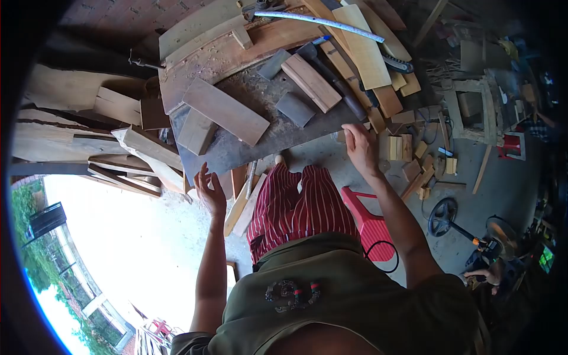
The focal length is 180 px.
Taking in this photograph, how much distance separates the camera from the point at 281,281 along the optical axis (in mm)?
204

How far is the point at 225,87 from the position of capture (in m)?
0.487

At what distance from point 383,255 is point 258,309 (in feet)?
3.077

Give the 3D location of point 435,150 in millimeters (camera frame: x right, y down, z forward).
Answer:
(1202, -241, 1128)

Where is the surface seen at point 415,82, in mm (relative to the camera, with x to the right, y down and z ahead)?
(396, -302, 409)

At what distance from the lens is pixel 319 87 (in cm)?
42.2

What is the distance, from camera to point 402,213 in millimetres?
332

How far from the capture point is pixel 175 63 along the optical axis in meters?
0.458

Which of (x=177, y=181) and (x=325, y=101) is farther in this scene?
(x=177, y=181)

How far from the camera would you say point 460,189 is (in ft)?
4.035

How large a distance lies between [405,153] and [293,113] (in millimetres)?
1048

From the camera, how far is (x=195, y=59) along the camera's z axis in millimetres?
456

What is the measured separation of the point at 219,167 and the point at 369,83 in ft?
1.649

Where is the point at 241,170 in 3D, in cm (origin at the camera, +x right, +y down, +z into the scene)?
(-33.1, -6.0, 123.2)

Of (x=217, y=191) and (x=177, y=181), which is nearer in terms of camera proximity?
(x=217, y=191)

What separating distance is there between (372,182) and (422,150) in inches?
44.64

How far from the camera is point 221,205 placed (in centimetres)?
45.0

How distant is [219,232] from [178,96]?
465 mm

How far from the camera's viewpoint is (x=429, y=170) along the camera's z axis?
1.161 meters

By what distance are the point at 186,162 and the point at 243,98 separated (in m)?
0.290
